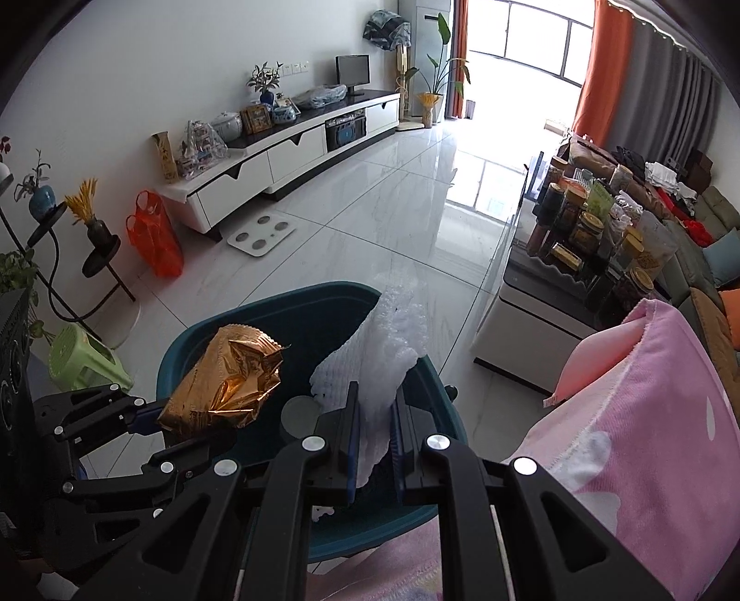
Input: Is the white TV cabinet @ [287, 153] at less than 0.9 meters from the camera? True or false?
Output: False.
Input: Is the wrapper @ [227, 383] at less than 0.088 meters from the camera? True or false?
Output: False.
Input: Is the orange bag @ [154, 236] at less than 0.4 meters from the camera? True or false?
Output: False.
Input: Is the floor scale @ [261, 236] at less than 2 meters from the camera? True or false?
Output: True.
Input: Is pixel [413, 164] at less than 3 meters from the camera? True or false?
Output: True.
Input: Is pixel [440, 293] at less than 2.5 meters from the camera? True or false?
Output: True.
